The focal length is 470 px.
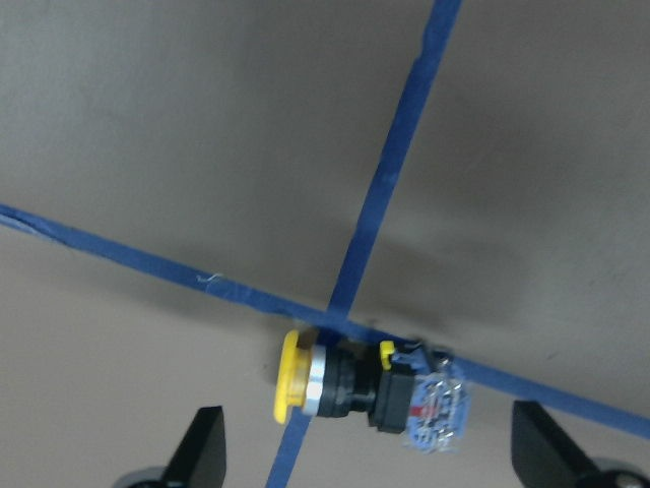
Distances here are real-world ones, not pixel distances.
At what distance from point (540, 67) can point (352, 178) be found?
8.6 centimetres

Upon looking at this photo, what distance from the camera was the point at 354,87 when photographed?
19.2 cm

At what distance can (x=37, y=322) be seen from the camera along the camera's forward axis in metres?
0.226

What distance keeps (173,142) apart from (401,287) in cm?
11.8

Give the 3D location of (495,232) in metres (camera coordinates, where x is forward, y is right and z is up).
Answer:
(0.202, 0.072, 0.006)

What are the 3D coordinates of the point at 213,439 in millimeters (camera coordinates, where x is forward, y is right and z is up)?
(132, -32, -54)

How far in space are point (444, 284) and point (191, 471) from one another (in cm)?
13.3

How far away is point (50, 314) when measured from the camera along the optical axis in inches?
8.83

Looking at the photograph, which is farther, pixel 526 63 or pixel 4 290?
pixel 4 290

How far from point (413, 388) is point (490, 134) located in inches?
4.23

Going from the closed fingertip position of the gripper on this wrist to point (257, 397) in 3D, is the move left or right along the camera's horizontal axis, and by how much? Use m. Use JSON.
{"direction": "left", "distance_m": 0.046}

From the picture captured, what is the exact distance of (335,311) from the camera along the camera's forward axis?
8.45 inches

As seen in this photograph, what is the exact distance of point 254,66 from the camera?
0.634 feet

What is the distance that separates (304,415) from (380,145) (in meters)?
0.132

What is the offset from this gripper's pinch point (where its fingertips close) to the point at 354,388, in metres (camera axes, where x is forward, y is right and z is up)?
(0.030, -0.001, 0.000)

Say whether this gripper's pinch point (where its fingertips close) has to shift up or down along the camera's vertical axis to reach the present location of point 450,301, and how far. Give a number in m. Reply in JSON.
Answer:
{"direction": "up", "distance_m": 0.033}

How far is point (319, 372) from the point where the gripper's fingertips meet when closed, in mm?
34

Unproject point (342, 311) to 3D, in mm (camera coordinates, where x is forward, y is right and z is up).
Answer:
(214, 7, -30)

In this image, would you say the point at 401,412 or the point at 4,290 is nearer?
the point at 401,412

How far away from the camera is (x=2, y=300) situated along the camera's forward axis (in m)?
0.224

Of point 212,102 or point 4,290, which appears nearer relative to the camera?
point 212,102

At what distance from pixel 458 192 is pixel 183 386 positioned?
0.518 feet

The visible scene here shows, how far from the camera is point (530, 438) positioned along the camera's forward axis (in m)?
0.131

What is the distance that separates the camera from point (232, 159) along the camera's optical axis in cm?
20.2

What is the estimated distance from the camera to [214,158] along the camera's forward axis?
0.666 ft
